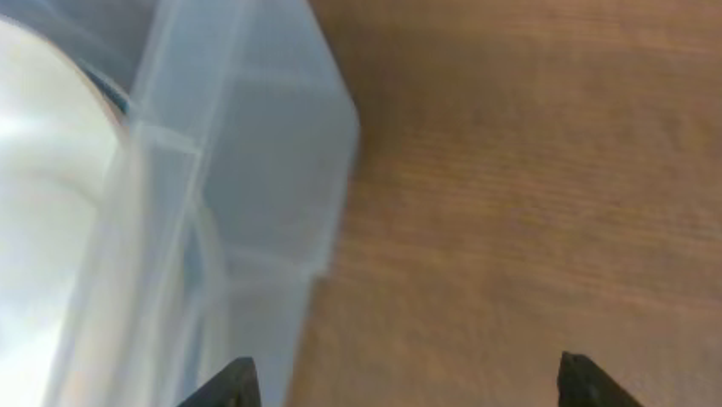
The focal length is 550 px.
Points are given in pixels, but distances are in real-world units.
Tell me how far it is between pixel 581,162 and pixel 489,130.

Roughly 36 millimetres

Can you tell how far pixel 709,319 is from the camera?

Roughly 181 millimetres

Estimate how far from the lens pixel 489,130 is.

Roughly 211 millimetres

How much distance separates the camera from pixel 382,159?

Roughly 221 millimetres

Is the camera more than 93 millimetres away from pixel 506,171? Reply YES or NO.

YES

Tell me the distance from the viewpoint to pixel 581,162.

Roughly 200 millimetres

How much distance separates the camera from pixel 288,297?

Roughly 217 millimetres

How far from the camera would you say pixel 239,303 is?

Roughly 215 millimetres

